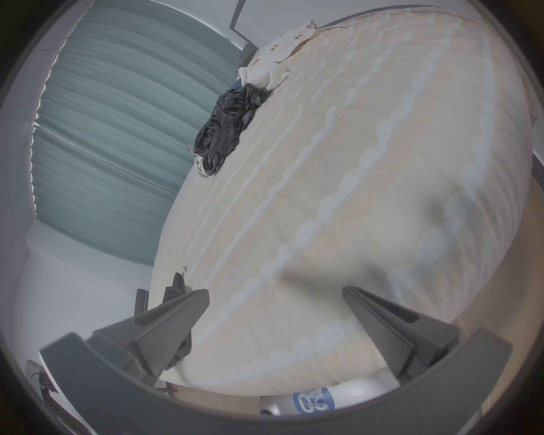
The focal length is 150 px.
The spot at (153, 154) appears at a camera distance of 1230 millimeters.
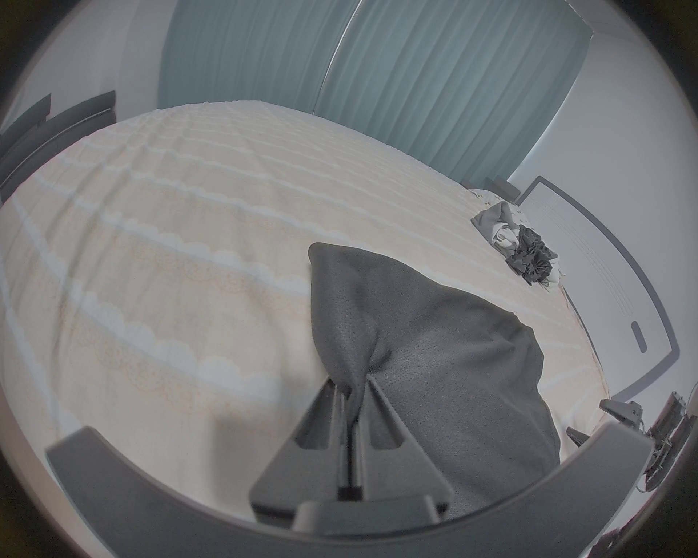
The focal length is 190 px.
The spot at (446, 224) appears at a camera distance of 376 millimeters.
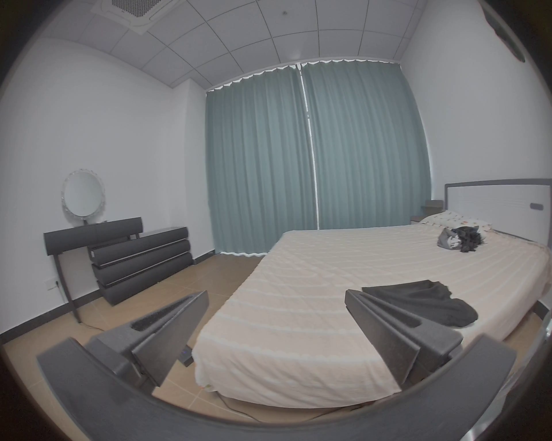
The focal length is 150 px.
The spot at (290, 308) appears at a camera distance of 415 millimeters.
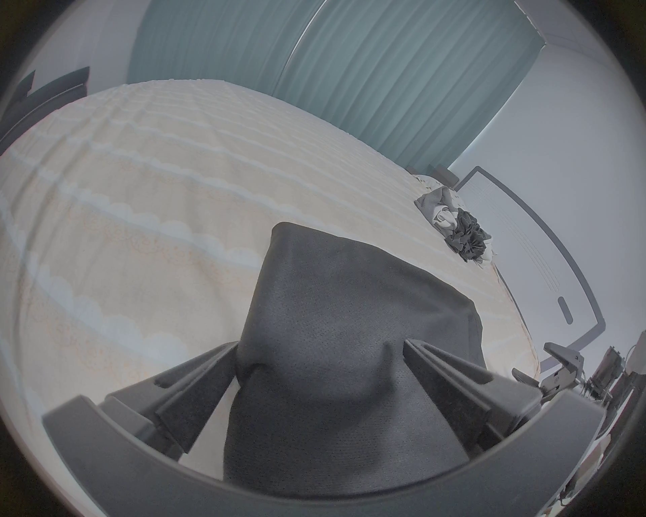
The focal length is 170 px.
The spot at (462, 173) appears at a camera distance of 1237 millimeters.
